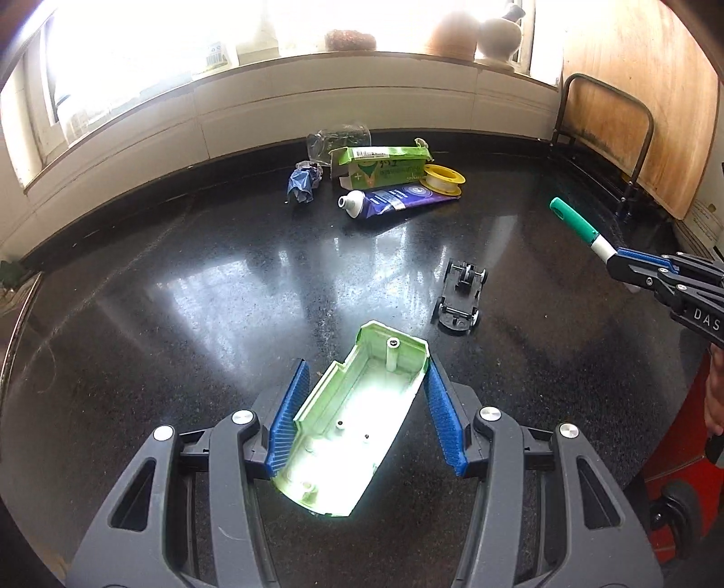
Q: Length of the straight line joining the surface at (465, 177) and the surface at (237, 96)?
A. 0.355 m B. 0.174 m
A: A. 0.355 m
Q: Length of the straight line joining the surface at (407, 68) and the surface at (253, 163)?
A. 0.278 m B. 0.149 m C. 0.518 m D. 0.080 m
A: A. 0.278 m
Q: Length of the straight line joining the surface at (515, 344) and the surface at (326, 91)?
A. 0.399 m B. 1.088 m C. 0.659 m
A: A. 0.399 m
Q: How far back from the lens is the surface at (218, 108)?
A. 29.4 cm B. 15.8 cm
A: A. 29.4 cm
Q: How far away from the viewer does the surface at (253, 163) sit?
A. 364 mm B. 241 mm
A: A. 364 mm
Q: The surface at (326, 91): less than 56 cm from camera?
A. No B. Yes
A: B. Yes
